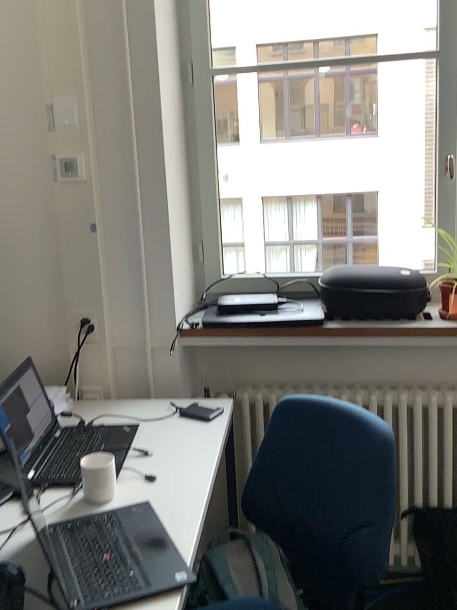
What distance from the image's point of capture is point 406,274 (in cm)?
242

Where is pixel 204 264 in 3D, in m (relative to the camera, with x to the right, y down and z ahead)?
(-0.08, -0.14, 2.64)

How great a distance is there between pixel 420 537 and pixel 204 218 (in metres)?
1.27

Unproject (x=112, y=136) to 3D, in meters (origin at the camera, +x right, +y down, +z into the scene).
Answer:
(-0.36, -0.51, 2.28)

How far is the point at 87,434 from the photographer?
79.8 inches

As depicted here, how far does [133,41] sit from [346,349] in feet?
3.87

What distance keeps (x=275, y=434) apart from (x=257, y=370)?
640mm

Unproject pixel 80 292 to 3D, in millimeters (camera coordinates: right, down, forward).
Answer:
(-479, -39, 2424)

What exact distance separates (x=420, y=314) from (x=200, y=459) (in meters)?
0.91

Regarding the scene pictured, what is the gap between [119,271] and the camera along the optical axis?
239cm

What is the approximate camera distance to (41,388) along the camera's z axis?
231cm

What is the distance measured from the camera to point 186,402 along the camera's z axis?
7.79 feet

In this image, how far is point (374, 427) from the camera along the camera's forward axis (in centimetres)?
172

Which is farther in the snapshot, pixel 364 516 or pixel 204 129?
pixel 204 129

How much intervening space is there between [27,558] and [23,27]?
1.53m

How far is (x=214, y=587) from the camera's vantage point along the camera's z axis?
218 centimetres

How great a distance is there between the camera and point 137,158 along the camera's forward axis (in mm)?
2289

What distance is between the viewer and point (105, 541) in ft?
4.99

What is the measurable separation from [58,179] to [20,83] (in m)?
0.32
